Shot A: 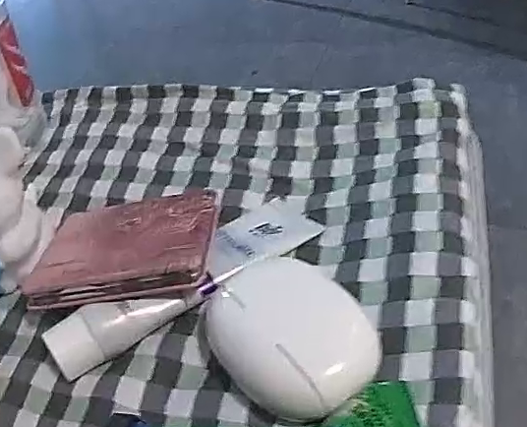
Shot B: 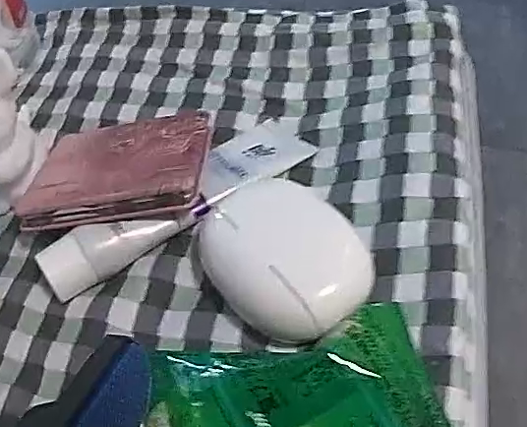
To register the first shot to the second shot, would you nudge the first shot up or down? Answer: up
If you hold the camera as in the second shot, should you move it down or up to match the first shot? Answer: up
